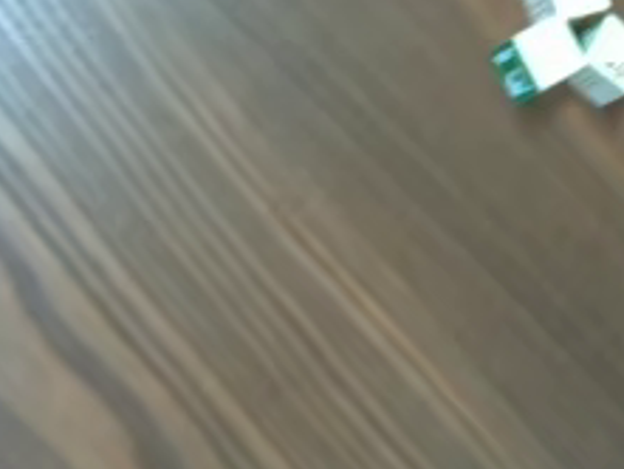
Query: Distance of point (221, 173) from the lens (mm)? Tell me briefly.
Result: The range from the camera to point (221, 173) is 412 millimetres.
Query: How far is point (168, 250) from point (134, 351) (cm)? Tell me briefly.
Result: The Euclidean distance from point (168, 250) to point (134, 351) measures 4.4 centimetres.
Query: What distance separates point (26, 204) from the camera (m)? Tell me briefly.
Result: The distance from the camera to point (26, 204) is 0.394 metres.
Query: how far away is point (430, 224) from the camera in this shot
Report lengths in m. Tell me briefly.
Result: From the lens, point (430, 224) is about 0.430 metres away.
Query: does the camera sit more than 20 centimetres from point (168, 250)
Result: Yes
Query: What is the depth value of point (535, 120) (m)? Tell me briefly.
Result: From where the picture was taken, point (535, 120) is about 0.448 metres away.
